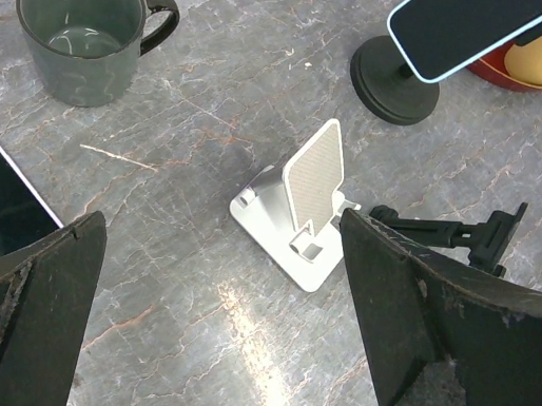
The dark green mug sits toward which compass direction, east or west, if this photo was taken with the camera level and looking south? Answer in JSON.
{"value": "east"}
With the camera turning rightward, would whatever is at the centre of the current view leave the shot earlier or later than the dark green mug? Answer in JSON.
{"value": "later"}
